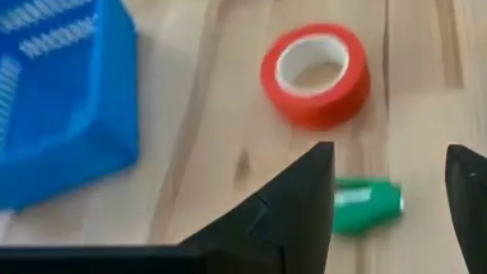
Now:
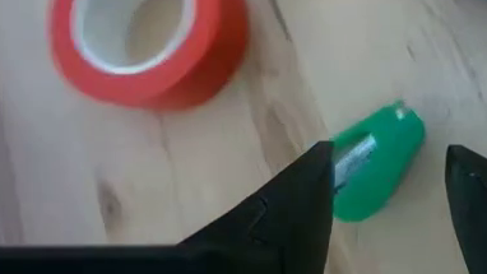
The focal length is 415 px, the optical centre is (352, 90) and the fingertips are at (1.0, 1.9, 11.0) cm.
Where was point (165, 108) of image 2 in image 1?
[299, 124]
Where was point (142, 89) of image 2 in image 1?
[294, 105]
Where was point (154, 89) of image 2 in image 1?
[301, 107]
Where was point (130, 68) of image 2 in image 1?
[294, 93]
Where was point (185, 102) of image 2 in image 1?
[312, 126]
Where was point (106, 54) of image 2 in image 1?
[286, 81]
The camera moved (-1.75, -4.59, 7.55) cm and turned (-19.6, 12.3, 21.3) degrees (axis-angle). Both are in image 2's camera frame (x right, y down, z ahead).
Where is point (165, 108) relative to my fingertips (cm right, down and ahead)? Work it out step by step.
Match in image 1: (299, 124)
Lens distortion: small
Corrected for the turn = (299, 124) rotated by (19.6, -12.3, -21.3) degrees = (193, 17)
Parallax in y = 17 - 108 = -91 px
Pixels from centre = 17 - 90 = -73 px
Depth = (focal length * move down - pixels from centre * move ahead) / parallax = (415 * (-4.59) - (-73) * 7.55) / (-91) = (-1904.85 - (-551.15)) / (-91) = -1353.7 / (-91) = 14.9 cm
Right of the camera = (x - centre x) * depth / focal length = (165 - 352) * 14.9 / 415 = -6.7 cm
Down from the camera = (y - centre y) * depth / focal length = (108 - 90) * 14.9 / 415 = 0.6 cm
Offset = (right, down, depth) - fingertips = (-6.7, 0.6, 14.9) - (1.0, 1.9, 11.0) = (-7.7, -1.3, 3.9) cm
Would closing now pinch that exact spot? no
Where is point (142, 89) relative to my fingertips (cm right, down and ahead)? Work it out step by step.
Match in image 1: (294, 105)
Lens distortion: small
Corrected for the turn = (294, 105) rotated by (19.6, -12.3, -21.3) degrees = (179, -1)
Parallax in y = -1 - 89 = -90 px
Pixels from centre = -1 - 90 = -91 px
Depth = (focal length * move down - pixels from centre * move ahead) / parallax = (415 * (-4.59) - (-91) * 7.55) / (-90) = (-1904.85 - (-687.05)) / (-90) = -1217.8 / (-90) = 13.5 cm
Right of the camera = (x - centre x) * depth / focal length = (142 - 352) * 13.5 / 415 = -6.8 cm
Down from the camera = (y - centre y) * depth / focal length = (89 - 90) * 13.5 / 415 = 0.0 cm
Offset = (right, down, depth) - fingertips = (-6.8, 0.0, 13.5) - (1.0, 1.9, 11.0) = (-7.8, -1.9, 2.5) cm
Would closing now pinch that exact spot? no
